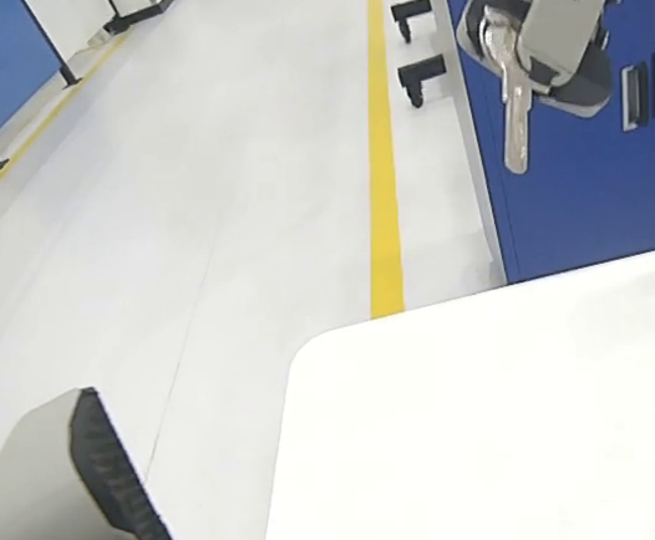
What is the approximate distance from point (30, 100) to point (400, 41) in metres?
3.105

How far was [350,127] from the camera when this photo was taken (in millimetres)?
2807

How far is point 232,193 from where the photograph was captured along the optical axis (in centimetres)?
270.9

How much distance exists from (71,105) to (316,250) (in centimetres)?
343.3

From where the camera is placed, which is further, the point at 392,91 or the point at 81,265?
the point at 392,91

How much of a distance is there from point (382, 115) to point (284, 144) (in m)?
0.465

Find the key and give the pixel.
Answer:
(516, 116)

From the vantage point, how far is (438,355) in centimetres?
62.1

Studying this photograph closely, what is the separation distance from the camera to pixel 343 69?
341.7 cm

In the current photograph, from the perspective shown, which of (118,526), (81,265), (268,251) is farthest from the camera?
(81,265)

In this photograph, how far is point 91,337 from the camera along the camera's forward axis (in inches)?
86.81

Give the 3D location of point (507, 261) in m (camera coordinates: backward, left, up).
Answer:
(-1.292, -0.387, 0.024)

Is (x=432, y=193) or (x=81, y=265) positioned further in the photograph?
(x=81, y=265)

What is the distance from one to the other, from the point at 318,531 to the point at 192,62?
176.02 inches

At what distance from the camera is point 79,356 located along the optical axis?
2142 mm

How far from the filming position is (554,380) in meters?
0.533

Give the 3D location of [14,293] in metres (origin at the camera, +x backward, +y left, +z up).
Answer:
(-2.730, 1.282, -0.108)

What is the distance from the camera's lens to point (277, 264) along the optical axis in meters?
2.145
